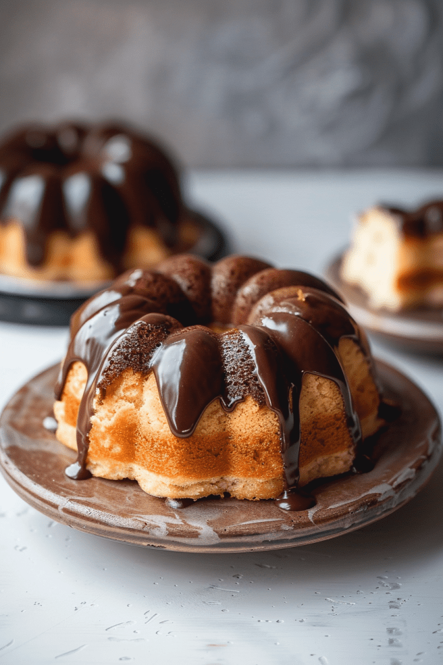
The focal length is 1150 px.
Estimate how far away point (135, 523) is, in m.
0.661
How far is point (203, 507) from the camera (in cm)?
68.5
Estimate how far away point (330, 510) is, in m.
0.673
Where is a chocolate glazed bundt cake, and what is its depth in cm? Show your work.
Location: (216, 380)
Opposite edges: (59, 382), (375, 380)
Apparent size = √((375 - 59)² + (382 - 380)²) = 316 px
Real size ≈ 19.5 cm
Depth = focal length · real size / apparent size = 1150 · 19.5 / 316 = 71.0 cm
